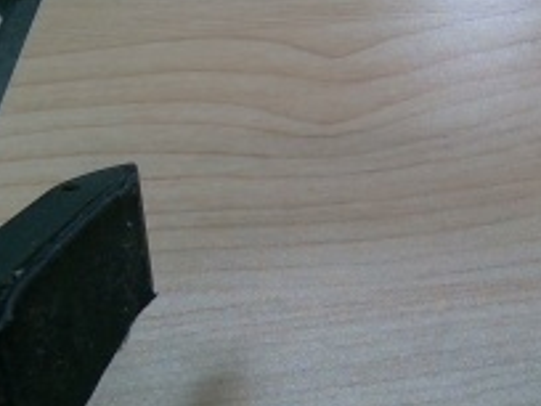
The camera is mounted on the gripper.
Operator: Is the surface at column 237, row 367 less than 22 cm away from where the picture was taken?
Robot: yes
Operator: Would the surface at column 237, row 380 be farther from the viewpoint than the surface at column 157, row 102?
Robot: no
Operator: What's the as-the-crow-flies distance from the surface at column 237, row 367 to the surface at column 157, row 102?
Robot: approx. 8.8 cm
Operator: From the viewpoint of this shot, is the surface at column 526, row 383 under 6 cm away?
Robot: no
